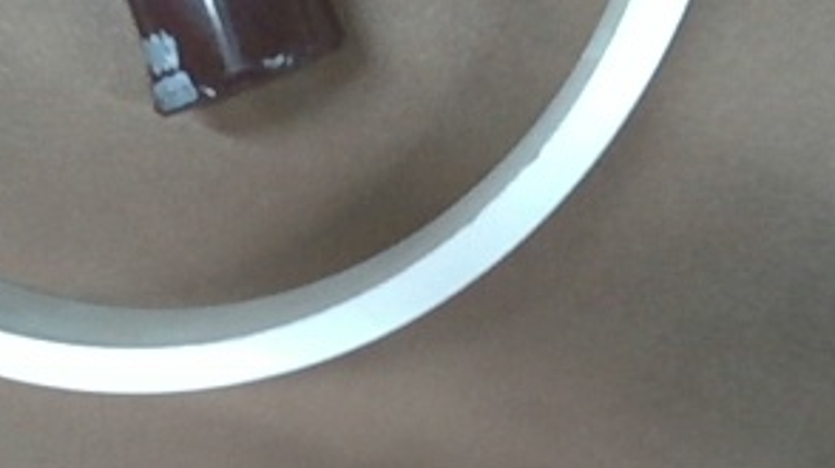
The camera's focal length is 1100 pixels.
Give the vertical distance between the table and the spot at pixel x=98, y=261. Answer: Approx. 0.0 cm
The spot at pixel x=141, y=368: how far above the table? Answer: Approx. 2.3 cm
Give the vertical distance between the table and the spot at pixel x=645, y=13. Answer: Approx. 2.3 cm
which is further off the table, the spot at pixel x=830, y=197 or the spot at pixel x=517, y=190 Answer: The spot at pixel x=517, y=190
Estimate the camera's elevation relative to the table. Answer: Approx. 17.7 cm
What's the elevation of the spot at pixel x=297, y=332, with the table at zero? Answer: Approx. 2.3 cm
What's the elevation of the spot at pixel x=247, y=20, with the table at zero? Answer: Approx. 2.6 cm
